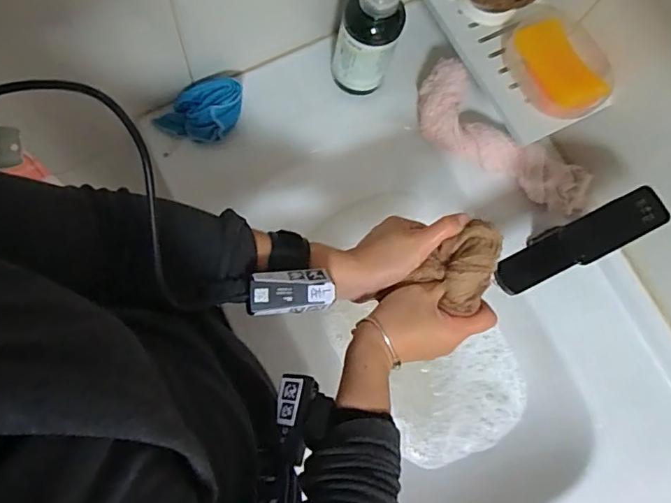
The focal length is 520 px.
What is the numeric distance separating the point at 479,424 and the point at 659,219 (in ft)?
1.14

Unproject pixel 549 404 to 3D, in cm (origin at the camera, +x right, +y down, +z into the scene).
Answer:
(28.3, 20.4, 72.0)

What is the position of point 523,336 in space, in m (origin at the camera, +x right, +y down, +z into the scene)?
(0.255, 0.116, 0.739)

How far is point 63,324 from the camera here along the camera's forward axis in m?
0.25

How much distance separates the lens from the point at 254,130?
683 mm

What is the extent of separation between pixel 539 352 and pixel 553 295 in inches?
3.17

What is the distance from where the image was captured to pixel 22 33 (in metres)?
0.44

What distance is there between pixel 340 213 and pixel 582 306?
344mm

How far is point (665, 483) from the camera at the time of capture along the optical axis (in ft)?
2.11

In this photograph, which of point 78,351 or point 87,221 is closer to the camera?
point 78,351

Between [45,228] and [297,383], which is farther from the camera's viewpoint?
[297,383]

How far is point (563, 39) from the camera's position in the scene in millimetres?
570

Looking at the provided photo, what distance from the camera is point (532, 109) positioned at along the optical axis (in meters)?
0.59

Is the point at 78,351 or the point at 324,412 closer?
the point at 78,351

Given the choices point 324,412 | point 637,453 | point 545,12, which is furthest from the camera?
point 637,453

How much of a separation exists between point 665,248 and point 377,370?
426mm

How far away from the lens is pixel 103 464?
22.6cm

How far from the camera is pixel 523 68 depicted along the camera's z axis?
0.59 meters

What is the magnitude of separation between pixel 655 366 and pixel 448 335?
361 mm

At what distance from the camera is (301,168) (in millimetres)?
692

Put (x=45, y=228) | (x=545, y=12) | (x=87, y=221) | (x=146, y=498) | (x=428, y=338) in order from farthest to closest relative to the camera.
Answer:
1. (x=545, y=12)
2. (x=428, y=338)
3. (x=87, y=221)
4. (x=45, y=228)
5. (x=146, y=498)

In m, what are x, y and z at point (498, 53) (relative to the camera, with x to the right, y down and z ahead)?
(0.179, -0.220, 0.597)

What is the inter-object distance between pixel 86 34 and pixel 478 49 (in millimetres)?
416
